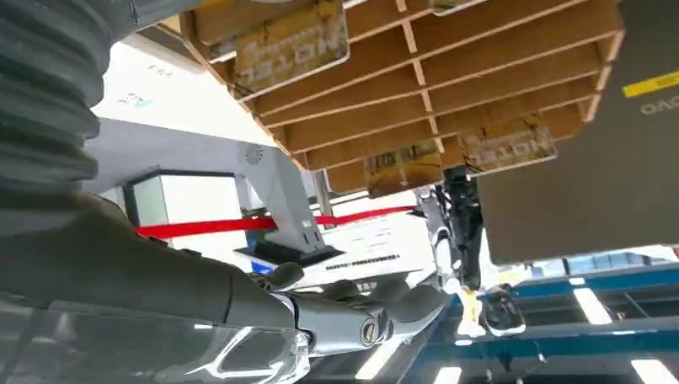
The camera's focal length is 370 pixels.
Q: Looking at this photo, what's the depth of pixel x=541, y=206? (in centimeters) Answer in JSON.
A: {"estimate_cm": 32.6}
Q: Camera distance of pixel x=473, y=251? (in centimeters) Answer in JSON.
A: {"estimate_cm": 206.2}
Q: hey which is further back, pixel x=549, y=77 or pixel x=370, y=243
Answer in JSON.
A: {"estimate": "pixel x=370, y=243"}
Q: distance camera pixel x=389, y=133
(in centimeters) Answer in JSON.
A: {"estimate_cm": 26.4}
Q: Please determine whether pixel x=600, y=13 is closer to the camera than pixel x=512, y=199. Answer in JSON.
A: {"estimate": true}
